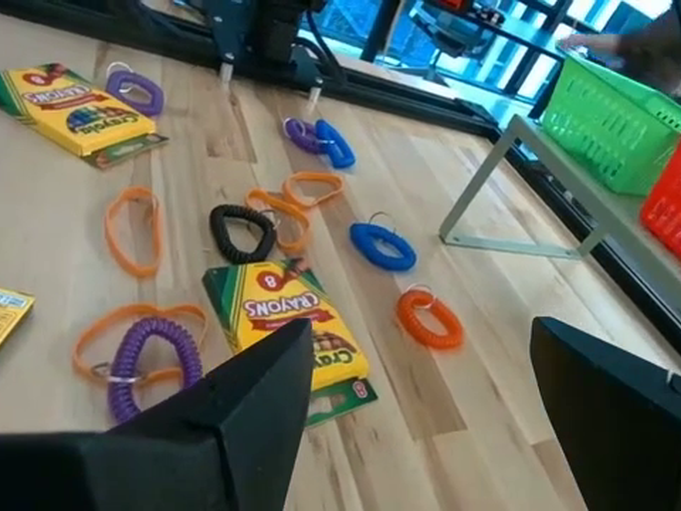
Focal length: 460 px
Question: Which fits the blank to make this true, closer to or farther from: 'the orange coil seen at (414, 300) is ___ the camera than the purple coil seen at (149, 327)'?
A. farther from B. closer to
Answer: A

Question: Which way, leftward or rightward in the camera's view, must the purple coil seen at (149, 327) be slid to knock into the orange coil seen at (414, 300)?
A. leftward B. rightward
Answer: B

Question: If the orange coil seen at (414, 300) and the purple coil seen at (149, 327) were towed in a line straight toward the camera, would the purple coil seen at (149, 327) be in front?
A. no B. yes
Answer: B

Question: If the purple coil seen at (149, 327) slides left in the image, does the sideways gap between it and the orange coil seen at (414, 300) get smaller?
A. no B. yes
Answer: A

